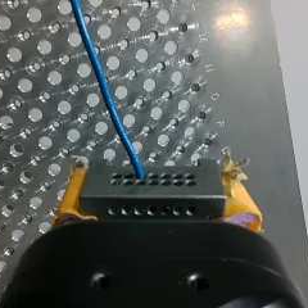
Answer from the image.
Now find how far the surface at x=69, y=213 is from the black connector at x=150, y=189. Measure in cm. Tell me briefly.
=> I'd say 2.6 cm.
Now find how far the surface at x=150, y=266 is from the surface at x=102, y=108. Measure in cm. Tell me briefly.
=> I'd say 19.6 cm.
Now find how far the surface at x=189, y=181 is from the surface at x=285, y=144. Measure in cm. Tell me briefly.
=> I'd say 18.5 cm.
Now find how far the surface at x=253, y=37 is from the surface at x=297, y=221. Measure in cm. Tell me briefly.
=> I'd say 14.3 cm.
Depth of the black connector at x=150, y=189 from the viewer (cm)? Tell me briefly.
=> The black connector at x=150, y=189 sits about 11.7 cm away.
From this vantage point, how far off is the surface at x=102, y=108 (cm)? Tell me briefly.
=> Looks like 26.1 cm.
How far does the surface at x=150, y=266 lie from the point of view of this shot (cm)? Tell me briefly.
=> Looks like 7.6 cm.
